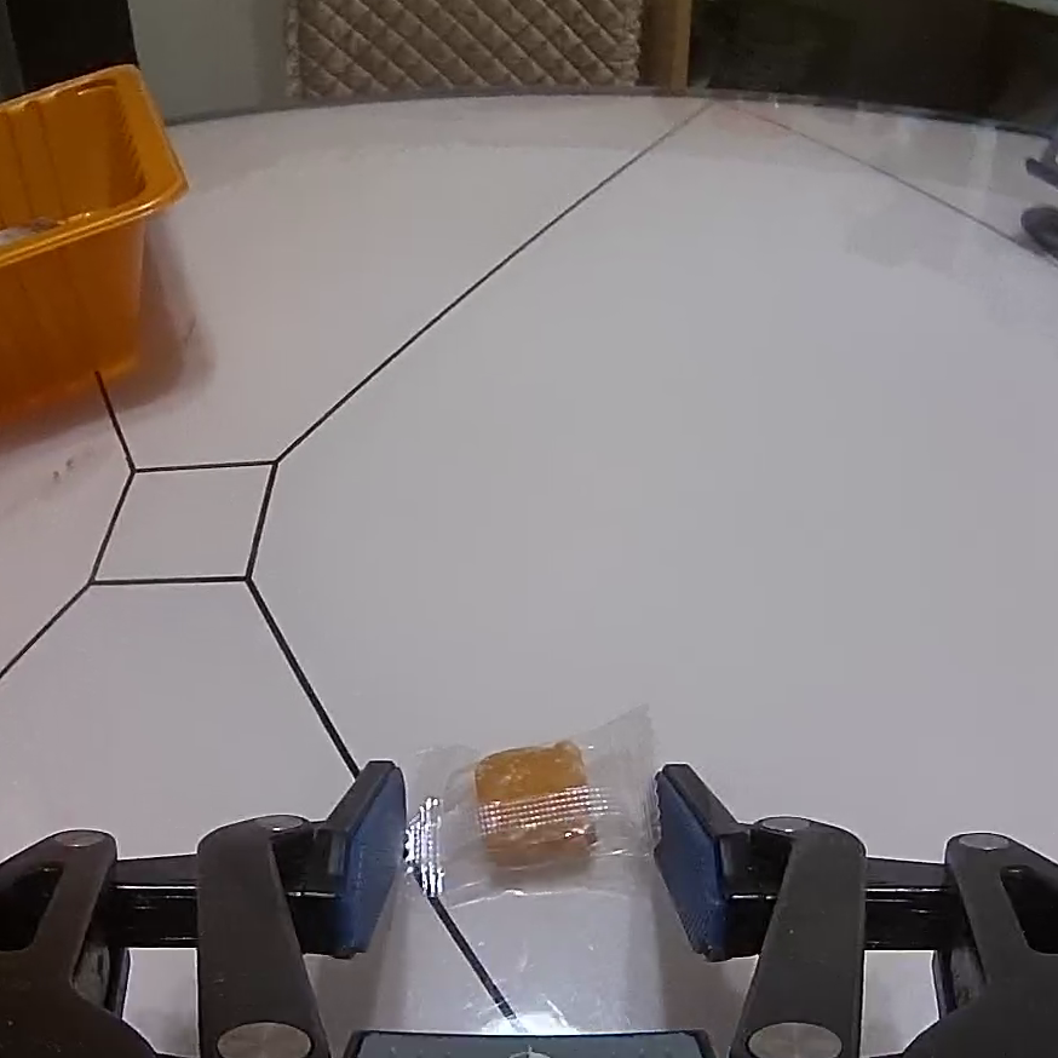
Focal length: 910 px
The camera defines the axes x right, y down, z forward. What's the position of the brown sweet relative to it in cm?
(0.1, 4.3, 16.4)
